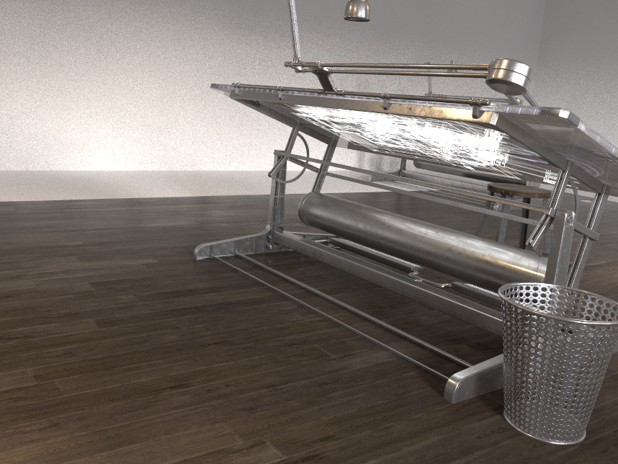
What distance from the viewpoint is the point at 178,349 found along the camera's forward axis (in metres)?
2.19

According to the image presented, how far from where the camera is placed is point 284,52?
723 centimetres

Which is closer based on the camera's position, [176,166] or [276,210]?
[276,210]

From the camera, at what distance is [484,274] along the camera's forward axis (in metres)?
2.58

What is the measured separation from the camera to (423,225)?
291cm

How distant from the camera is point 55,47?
5.75m

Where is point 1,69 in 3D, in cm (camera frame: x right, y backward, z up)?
(-272, -553, 144)

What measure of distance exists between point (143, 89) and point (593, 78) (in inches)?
260

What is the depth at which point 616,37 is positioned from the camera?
9.03 metres

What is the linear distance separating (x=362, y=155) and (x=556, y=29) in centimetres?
402

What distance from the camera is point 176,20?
638cm

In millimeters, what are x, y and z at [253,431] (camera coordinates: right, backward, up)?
(-147, -1719, -527)

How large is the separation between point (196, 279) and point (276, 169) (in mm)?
785

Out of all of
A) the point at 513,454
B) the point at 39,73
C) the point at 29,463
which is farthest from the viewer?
the point at 39,73

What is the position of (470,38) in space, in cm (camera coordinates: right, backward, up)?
(231, -903, 276)

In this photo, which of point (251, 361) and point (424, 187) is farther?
point (424, 187)

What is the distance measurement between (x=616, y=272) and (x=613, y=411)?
2093mm

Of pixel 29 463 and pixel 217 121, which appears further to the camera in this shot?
pixel 217 121

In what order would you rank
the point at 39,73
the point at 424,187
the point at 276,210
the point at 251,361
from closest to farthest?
the point at 251,361 < the point at 276,210 < the point at 39,73 < the point at 424,187

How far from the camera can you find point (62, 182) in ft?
17.6

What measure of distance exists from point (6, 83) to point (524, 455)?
5.40 m

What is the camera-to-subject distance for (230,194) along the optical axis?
5495 mm

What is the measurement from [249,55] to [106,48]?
1608 millimetres
